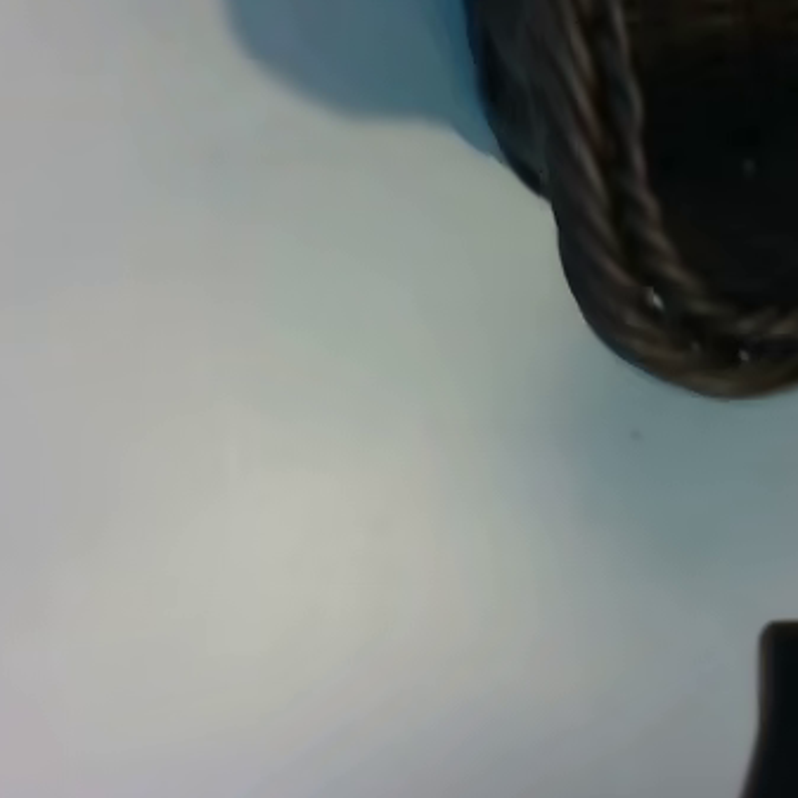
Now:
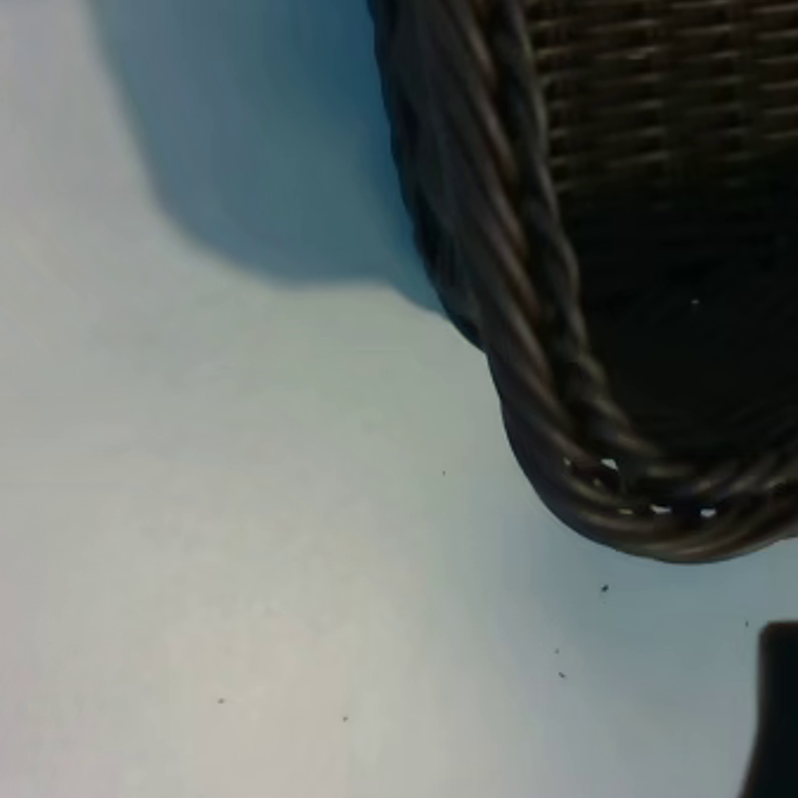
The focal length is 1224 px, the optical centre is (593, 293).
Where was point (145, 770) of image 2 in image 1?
[199, 563]
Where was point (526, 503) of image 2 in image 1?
[569, 352]
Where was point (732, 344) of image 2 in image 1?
[782, 208]
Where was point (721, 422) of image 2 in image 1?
[766, 272]
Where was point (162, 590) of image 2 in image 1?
[223, 398]
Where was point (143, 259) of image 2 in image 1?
[222, 79]
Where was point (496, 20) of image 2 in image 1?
out of view
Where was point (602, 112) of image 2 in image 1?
out of view
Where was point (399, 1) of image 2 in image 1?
out of view
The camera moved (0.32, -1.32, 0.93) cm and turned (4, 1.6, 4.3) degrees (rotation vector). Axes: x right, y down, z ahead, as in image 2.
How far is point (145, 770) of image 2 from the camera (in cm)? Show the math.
In image 1: (199, 563)
Lens distortion: small
With the camera's turn undone = (199, 563) rotated by (-4, -1.6, -4.3) degrees = (178, 688)
Shift in y = 688 - 770 = -82 px
Pixels from centre = 688 - 293 = 395 px
Depth = (focal length · move down - pixels from centre · move ahead) / shift = (1224 · (-1.32) - 395 · 0.93) / (-82) = (-1615.68 - 367.35) / (-82) = -1983.03 / (-82) = 24.2 cm
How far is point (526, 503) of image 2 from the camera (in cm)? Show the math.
In image 1: (569, 352)
Lens distortion: small
With the camera's turn undone = (569, 352) rotated by (-4, -1.6, -4.3) degrees = (542, 441)
Shift in y = 441 - 503 = -62 px
Pixels from centre = 441 - 293 = 148 px
Depth = (focal length · move down - pixels from centre · move ahead) / shift = (1224 · (-1.32) - 148 · 0.93) / (-62) = (-1615.68 - 137.64) / (-62) = -1753.32 / (-62) = 28.3 cm
